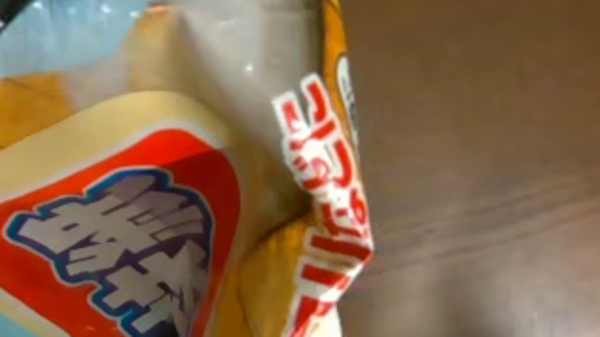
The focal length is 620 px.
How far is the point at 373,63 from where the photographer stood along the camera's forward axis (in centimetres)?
35.4

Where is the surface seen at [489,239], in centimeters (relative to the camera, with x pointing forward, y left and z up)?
(37.5, -10.6, -4.0)

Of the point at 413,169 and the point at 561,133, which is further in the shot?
the point at 561,133

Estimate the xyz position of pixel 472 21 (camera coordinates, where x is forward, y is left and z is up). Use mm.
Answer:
(374, -99, 86)

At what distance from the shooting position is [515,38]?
38.3 cm

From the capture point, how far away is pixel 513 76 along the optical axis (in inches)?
15.03

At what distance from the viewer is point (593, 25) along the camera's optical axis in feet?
1.31

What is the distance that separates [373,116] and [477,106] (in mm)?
65

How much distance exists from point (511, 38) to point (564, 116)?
2.24 inches

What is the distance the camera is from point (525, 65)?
1.260 ft

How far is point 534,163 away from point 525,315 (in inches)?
3.47

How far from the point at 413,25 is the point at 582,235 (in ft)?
0.53

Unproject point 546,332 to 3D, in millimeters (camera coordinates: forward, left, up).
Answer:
(386, -140, -94)

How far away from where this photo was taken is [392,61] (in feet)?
1.17

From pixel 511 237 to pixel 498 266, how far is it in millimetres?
18

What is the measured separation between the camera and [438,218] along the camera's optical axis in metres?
0.36

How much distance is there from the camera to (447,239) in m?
0.37

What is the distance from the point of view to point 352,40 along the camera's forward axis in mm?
350

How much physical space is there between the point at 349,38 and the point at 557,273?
18.5 cm
